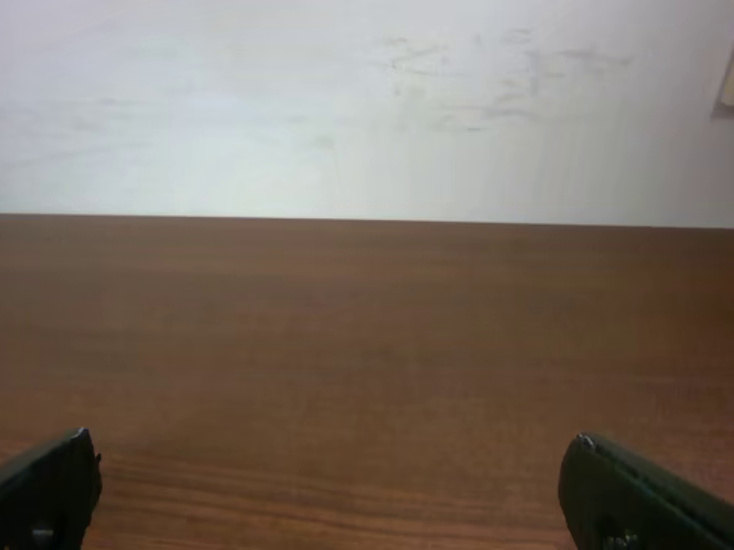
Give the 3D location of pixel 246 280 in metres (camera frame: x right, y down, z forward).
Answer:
(-0.124, 0.005, 0.502)

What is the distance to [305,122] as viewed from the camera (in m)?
0.581

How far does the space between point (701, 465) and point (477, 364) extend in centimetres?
14.7

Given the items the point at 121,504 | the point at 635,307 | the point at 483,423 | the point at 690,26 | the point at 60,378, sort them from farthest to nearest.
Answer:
1. the point at 690,26
2. the point at 635,307
3. the point at 60,378
4. the point at 483,423
5. the point at 121,504

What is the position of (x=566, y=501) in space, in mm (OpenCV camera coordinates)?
(38, 43, 97)

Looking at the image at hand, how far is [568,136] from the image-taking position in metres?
0.578

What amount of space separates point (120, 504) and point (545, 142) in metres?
0.544

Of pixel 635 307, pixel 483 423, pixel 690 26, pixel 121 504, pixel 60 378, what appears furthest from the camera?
pixel 690 26

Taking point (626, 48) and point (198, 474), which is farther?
point (626, 48)

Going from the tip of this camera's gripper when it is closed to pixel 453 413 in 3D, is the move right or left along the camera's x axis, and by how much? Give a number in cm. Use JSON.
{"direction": "right", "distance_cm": 6.6}

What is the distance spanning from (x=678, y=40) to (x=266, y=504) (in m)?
0.580

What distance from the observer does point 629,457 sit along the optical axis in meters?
0.083

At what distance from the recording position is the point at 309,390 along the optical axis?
1.186 feet

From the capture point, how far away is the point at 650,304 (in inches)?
18.56

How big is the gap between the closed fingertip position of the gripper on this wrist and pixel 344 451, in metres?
0.232

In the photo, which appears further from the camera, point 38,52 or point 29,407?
point 38,52

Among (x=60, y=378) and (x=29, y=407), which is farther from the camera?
(x=60, y=378)

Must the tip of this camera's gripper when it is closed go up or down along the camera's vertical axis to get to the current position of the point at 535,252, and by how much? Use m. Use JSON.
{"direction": "up", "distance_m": 0.059}

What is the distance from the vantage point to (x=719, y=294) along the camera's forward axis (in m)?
0.490

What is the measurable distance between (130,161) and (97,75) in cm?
10.6

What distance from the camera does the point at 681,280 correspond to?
51.3cm

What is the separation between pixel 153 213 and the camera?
0.646 metres

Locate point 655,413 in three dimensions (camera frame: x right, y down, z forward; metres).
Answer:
(0.194, 0.094, 0.350)

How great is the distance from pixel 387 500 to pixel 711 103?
1.788ft

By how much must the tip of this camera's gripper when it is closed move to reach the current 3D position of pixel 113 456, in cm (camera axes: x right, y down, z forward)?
(-15.4, 8.1, 20.9)

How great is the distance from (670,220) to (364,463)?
520 mm

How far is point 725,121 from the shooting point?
1.850 ft
